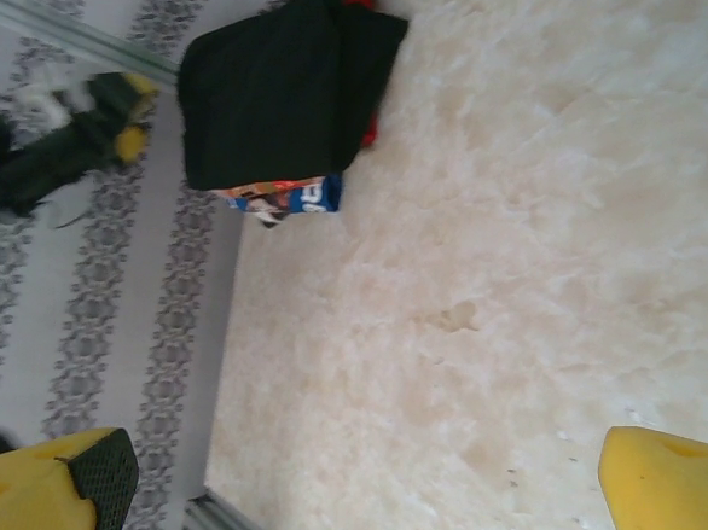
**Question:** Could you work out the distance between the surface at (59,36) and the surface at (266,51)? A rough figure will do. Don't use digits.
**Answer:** Forty-one centimetres

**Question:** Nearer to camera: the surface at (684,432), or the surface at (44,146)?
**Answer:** The surface at (684,432)

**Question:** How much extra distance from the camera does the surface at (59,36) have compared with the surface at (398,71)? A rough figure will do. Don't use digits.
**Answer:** Eighteen centimetres

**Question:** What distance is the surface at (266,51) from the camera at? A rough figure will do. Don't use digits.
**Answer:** Fifty-six centimetres

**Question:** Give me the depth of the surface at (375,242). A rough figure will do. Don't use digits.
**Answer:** Fifty-three centimetres

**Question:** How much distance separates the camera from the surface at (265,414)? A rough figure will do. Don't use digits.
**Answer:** Sixty-six centimetres

